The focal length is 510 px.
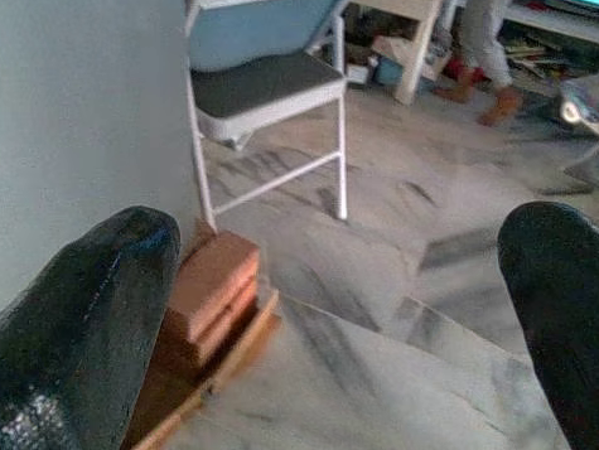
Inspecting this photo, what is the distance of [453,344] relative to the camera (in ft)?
3.494

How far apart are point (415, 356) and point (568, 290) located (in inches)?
39.45

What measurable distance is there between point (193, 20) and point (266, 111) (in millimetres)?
229

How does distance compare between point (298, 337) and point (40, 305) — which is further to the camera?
point (298, 337)

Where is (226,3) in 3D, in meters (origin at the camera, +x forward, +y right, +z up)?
(0.810, -0.118, 0.358)

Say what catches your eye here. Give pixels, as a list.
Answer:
- white folding chair [276, 44]

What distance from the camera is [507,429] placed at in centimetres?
93.7

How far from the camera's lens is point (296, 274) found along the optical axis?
116.4 centimetres

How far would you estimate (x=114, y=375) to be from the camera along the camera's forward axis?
0.242 ft

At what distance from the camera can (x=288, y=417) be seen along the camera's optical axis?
2.975 feet

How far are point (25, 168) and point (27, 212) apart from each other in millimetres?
45

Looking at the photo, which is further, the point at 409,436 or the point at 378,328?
the point at 378,328

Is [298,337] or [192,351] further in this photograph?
[298,337]

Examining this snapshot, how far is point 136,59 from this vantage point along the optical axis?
586 millimetres

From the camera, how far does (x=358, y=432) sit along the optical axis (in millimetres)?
902

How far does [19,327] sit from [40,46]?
0.466 meters

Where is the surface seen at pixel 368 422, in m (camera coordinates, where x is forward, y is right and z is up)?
(0.917, 0.122, -0.348)

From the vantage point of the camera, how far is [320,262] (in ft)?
3.932
